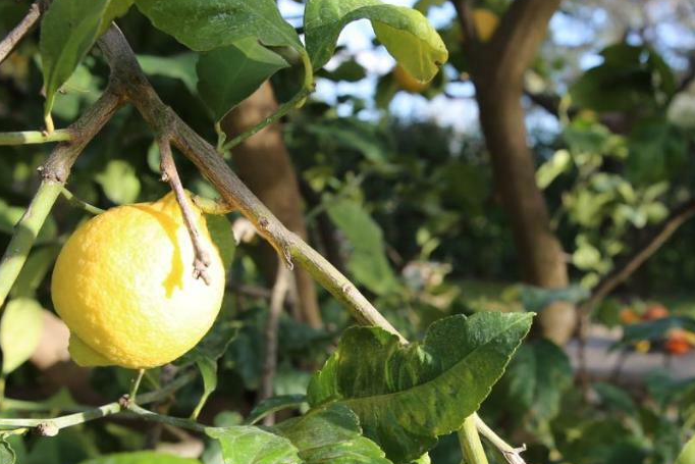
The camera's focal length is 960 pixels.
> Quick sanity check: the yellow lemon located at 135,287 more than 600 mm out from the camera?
No.
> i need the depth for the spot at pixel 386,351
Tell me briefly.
It's about 385 mm away.
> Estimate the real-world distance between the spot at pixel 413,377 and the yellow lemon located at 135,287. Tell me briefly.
I'd say 114 mm.
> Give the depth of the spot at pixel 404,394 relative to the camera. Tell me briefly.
Roughly 381 mm.
